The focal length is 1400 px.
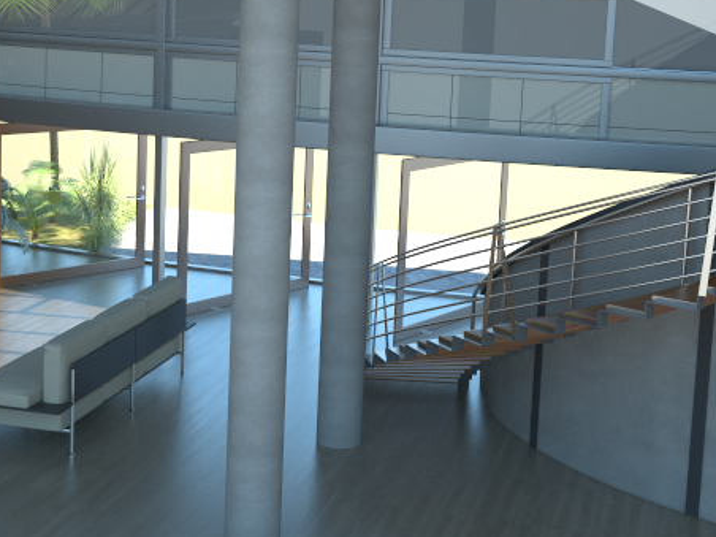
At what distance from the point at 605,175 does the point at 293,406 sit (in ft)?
56.5

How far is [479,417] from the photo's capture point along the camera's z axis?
1271cm

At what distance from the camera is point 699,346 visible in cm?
1037

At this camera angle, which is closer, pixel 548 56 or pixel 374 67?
pixel 374 67

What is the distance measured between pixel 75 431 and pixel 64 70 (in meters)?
5.87

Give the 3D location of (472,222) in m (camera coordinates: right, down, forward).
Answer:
(1.32, -0.53, 16.11)

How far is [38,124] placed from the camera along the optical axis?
1625cm

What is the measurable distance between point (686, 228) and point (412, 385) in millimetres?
4119

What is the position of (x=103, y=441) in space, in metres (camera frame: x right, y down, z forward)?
(-2.09, 1.41, 11.68)

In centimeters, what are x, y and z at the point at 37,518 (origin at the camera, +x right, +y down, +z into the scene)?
(-226, 175, 1005)

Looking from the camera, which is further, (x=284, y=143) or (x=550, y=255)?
(x=550, y=255)

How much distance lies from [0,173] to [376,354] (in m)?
6.59

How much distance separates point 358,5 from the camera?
10985mm

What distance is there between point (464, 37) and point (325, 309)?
14.8 ft

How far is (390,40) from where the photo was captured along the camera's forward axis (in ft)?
49.3

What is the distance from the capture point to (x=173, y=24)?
51.5 feet

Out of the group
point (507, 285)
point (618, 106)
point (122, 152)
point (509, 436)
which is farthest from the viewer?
point (122, 152)

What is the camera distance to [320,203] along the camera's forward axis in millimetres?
23763

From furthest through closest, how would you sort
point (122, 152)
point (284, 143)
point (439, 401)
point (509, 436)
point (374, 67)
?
point (122, 152)
point (439, 401)
point (509, 436)
point (374, 67)
point (284, 143)

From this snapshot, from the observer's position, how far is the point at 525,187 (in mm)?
26534

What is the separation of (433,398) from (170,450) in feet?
9.20

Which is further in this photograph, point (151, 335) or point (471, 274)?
point (471, 274)

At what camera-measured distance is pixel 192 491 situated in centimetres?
1067
